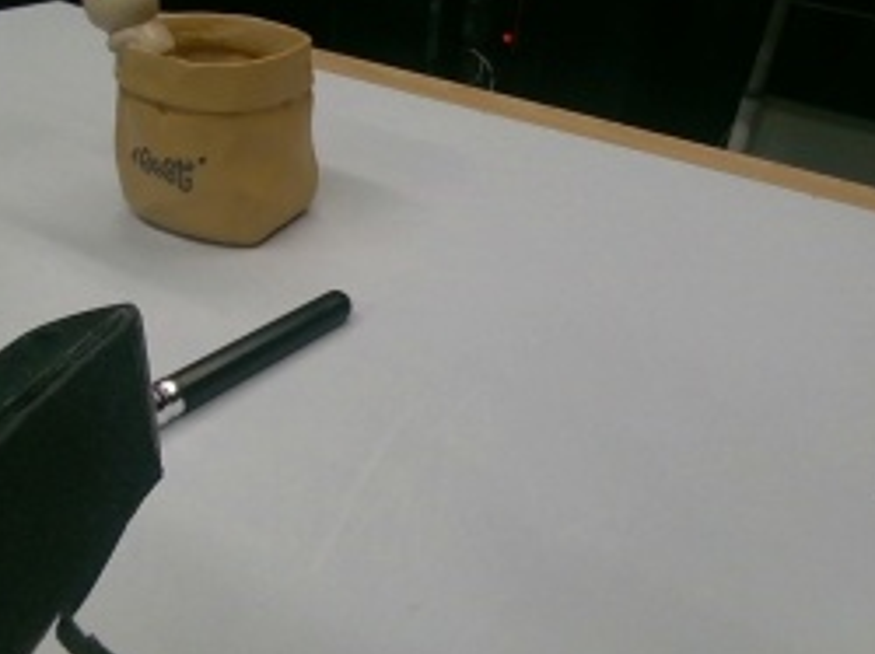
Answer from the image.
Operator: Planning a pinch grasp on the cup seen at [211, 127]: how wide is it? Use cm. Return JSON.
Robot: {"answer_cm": 7.7}
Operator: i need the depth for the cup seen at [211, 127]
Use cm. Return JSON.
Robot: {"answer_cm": 28.7}
